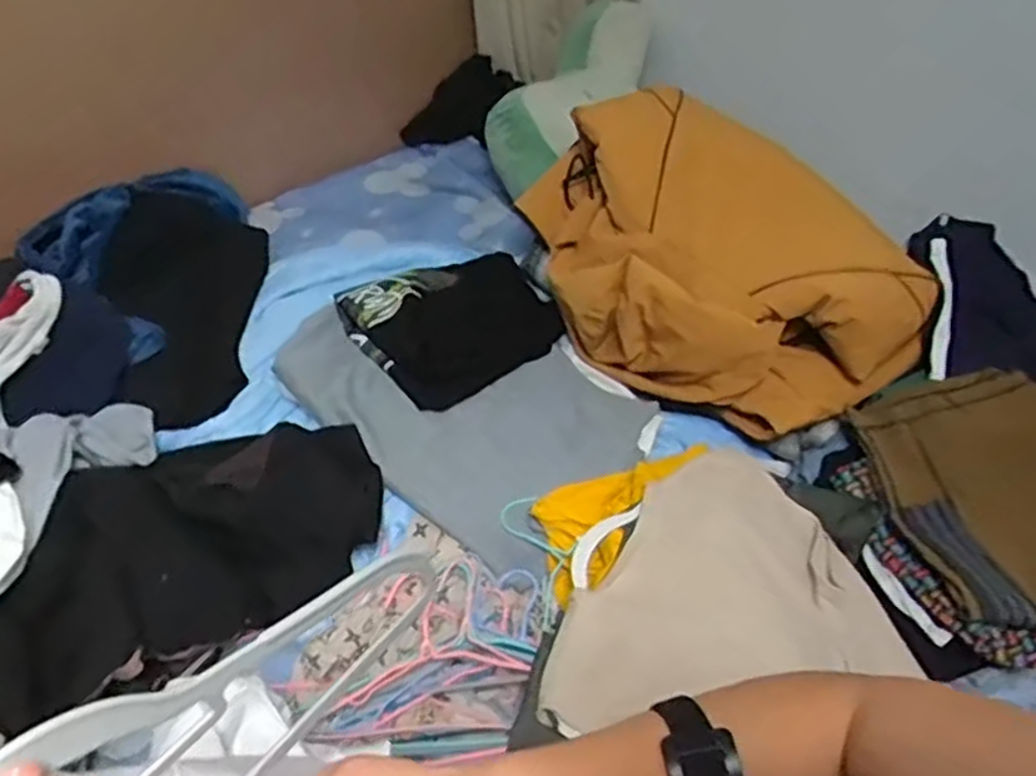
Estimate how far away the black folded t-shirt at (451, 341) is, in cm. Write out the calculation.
Endpoints: (368, 356), (525, 273)
Actual size ≈ 27.7 cm
Apparent size = √((525 − 368)² + (356 − 273)²) = 178 px
Focal length ≈ 780 px
Distance from the camera = focal length × actual size / apparent size = 780 × 27.7 / 178 = 121.4 cm
